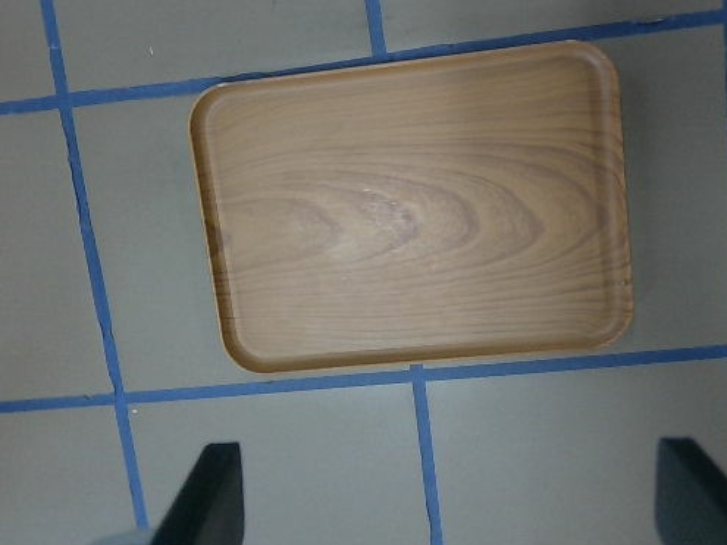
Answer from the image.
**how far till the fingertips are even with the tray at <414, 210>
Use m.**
0.343

